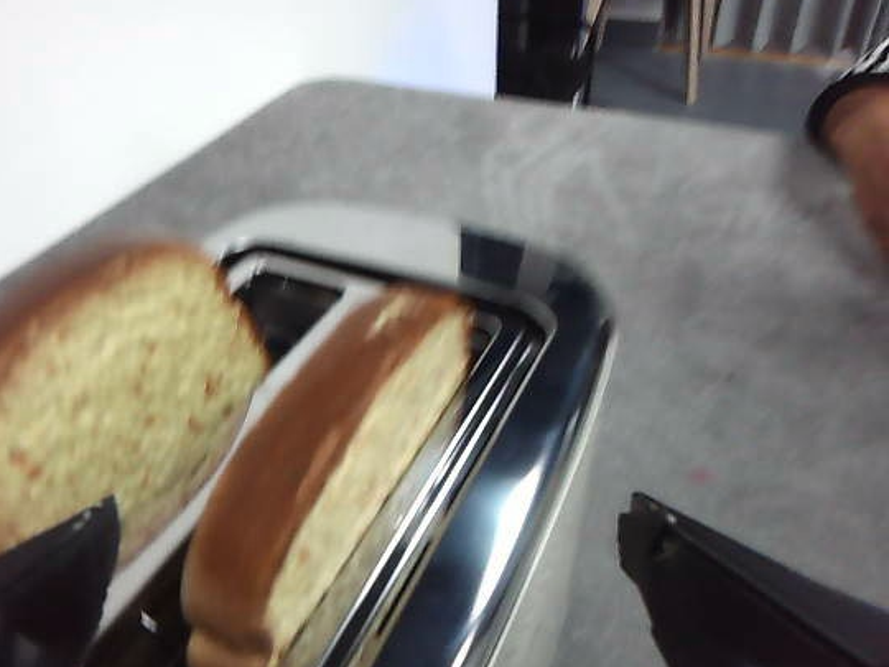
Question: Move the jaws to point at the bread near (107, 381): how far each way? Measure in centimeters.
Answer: left: 6.8 centimetres, then up: 0.2 centimetres

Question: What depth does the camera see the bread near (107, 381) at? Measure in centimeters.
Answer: 19.1 centimetres

